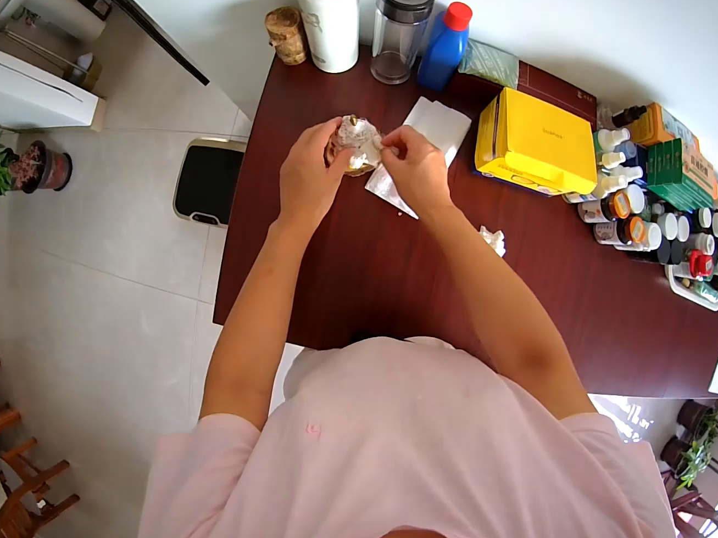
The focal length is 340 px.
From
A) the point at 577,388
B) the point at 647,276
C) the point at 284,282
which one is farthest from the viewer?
the point at 647,276

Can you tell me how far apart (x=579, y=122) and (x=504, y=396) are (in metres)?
0.376

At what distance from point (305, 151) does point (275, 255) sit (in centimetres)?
12.4

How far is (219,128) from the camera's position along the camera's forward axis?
3.913ft

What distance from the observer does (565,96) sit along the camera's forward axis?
0.412m

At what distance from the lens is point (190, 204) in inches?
32.69

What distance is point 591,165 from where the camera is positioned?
357mm

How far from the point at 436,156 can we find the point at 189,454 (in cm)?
39.2

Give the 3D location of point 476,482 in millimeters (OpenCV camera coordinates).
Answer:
(76, 133, 173)

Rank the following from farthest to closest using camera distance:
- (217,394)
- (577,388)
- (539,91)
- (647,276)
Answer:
(647,276), (539,91), (217,394), (577,388)

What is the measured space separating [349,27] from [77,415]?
2.118 metres

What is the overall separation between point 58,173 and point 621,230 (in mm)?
2007

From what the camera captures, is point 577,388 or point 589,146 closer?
point 577,388

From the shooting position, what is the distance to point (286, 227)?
14.02 inches

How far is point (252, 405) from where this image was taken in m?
0.296

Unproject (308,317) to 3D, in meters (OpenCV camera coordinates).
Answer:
(-0.075, 0.071, 0.493)

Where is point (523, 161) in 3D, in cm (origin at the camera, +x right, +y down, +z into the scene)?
(19.8, -12.9, 35.7)

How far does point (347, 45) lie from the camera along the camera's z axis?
0.402 meters

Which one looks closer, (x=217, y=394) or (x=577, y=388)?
(x=577, y=388)

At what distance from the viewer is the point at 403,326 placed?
0.497 metres

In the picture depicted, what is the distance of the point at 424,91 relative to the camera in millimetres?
472

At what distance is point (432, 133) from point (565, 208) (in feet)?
0.842

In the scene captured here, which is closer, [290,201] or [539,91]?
[290,201]
